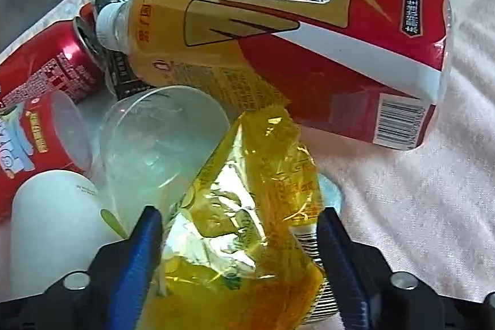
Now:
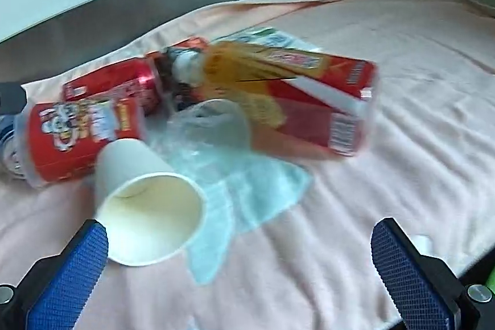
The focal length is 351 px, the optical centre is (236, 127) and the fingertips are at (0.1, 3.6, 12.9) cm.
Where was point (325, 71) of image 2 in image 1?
[350, 8]
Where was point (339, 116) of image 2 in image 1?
[396, 100]
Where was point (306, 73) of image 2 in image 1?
[316, 16]
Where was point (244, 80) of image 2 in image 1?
[199, 43]
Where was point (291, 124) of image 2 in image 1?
[299, 109]
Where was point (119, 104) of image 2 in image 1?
[28, 113]
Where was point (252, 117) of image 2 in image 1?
[228, 103]
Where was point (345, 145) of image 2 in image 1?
[403, 141]
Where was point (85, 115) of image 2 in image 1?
out of view
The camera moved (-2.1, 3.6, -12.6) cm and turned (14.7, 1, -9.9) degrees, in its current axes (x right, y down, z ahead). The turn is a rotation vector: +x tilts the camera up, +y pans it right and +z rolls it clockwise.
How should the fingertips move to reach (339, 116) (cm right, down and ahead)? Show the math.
In image 1: (396, 100)
Lens distortion: large, but it has little effect on this depth
Corrected for the turn = (396, 100) rotated by (-14.7, -1, 9.9) degrees = (387, 218)
Parallax in y = 218 − 116 = 102 px
Pixels from centre = 218 − 127 = 91 px
Depth = (focal length × move down − pixels from centre × move ahead) / parallax = (351 × 3.6 − 91 × (-12.6)) / 102 = (1263.6 − (-1146.6)) / 102 = 2410.2 / 102 = 23.6 cm
Right of the camera ≈ 7.2 cm
Down from the camera ≈ -0.7 cm
From the fingertips = (right, down, depth) − fingertips = (7.2, -0.7, 23.6) − (0.1, 3.6, 12.9) = (7.1, -4.3, 10.7) cm
Between the fingers? no
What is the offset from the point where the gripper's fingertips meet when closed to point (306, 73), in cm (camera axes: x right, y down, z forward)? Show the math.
In image 1: (316, 16)
Lens distortion: small
Corrected for the turn = (316, 16) rotated by (-14.7, -1, 9.9) degrees = (316, 123)
Parallax in y = 123 − 73 = 50 px
Pixels from centre = 123 − 127 = -4 px
Depth = (focal length × move down − pixels from centre × move ahead) / parallax = (351 × 3.6 − (-4) × (-12.6)) / 50 = (1263.6 − 50.4) / 50 = 1213.2 / 50 = 24.3 cm
Right of the camera ≈ 5.0 cm
Down from the camera ≈ -3.8 cm
From the fingertips = (right, down, depth) − fingertips = (5.0, -3.8, 24.3) − (0.1, 3.6, 12.9) = (4.9, -7.4, 11.4) cm
Between the fingers? no
